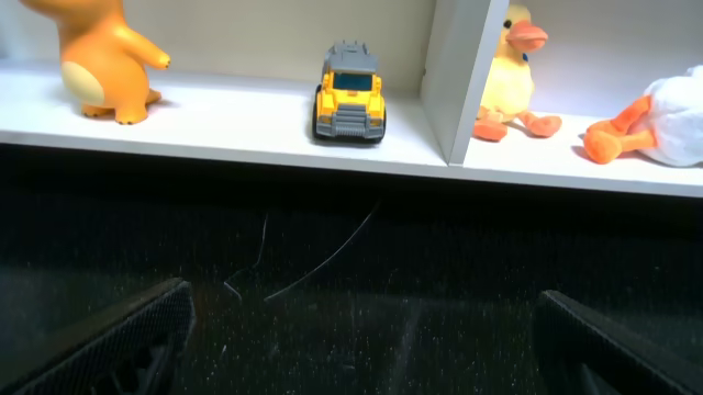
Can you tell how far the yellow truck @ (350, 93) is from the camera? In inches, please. 11.2 inches
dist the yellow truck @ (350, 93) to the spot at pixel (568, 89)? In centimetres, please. 28.3 centimetres
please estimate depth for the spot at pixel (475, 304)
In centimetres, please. 29.2 centimetres
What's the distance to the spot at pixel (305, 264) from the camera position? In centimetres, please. 31.6 centimetres
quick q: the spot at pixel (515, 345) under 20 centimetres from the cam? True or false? false
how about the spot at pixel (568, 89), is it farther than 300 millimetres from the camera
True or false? true
